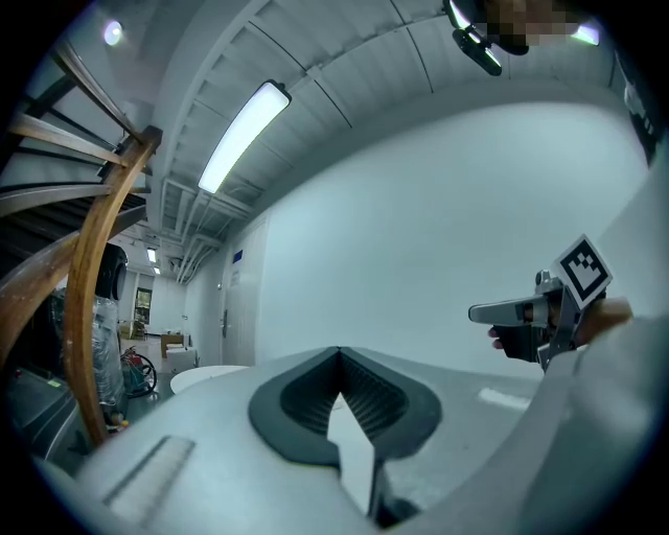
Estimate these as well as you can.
Prompt: Report the depth value at the spot at (235, 291). Roughly is fine.
Response: 152cm

Prompt: Of the spot at (320, 312) and the spot at (308, 193), which is a longer way from the camera?
Response: the spot at (308, 193)

Prompt: Say which is nearer to the lens: the spot at (331, 368) or the spot at (271, 156).
Response: the spot at (331, 368)

Prompt: Measure how far the spot at (271, 156) and the spot at (235, 291) are from each other. Roughly is fine.
Response: 141cm

Prompt: If you stretched a string from the spot at (305, 257) straight to the spot at (320, 312), how long would it be? Roughly is fine.
Response: 35cm

Prompt: Of the spot at (305, 257) and the spot at (356, 394), which has the smaller depth?
Response: the spot at (356, 394)

Prompt: The spot at (356, 394) to the spot at (331, 368), how far? Roughly is fine.
Response: 2cm

